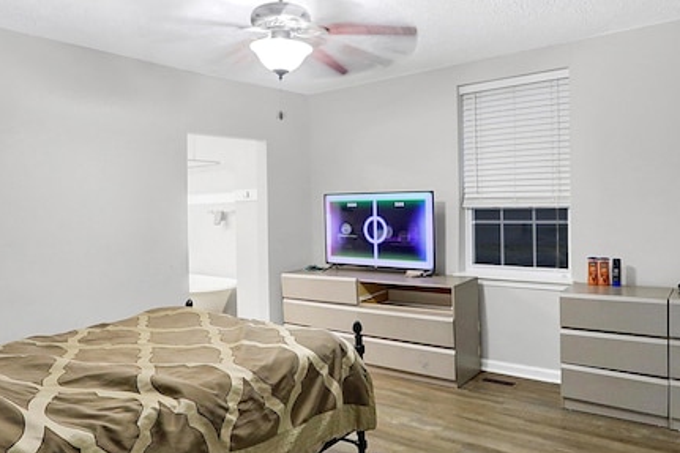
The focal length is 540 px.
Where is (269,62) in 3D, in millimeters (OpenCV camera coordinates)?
(-372, -862, 2824)

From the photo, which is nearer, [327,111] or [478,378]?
[478,378]

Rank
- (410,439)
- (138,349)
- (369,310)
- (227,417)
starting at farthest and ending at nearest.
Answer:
1. (369,310)
2. (410,439)
3. (138,349)
4. (227,417)

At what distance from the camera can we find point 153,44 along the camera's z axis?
12.7 feet

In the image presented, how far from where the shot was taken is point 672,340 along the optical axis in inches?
125

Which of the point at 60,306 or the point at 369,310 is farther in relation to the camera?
the point at 369,310

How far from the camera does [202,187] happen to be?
20.6 ft

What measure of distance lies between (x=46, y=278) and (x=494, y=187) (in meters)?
3.45

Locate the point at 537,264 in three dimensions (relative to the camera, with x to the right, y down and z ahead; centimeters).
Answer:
(161, 31, 434)

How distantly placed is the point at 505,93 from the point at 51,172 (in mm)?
3479

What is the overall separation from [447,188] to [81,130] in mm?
2907

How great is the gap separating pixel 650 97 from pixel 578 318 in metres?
1.60

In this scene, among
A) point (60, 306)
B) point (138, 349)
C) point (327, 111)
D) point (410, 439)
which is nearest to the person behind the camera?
point (138, 349)

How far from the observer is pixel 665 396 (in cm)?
320

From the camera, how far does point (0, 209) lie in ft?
11.5

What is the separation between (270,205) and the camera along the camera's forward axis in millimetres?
5226

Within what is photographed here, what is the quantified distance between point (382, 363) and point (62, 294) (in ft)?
8.11

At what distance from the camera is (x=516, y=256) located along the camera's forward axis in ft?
14.6

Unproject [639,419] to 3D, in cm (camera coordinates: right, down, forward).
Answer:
(187, 120, 331)

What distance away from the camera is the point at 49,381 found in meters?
2.12

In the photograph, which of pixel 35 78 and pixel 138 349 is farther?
pixel 35 78

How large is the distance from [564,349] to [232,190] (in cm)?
365

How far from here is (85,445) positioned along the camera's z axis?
167cm
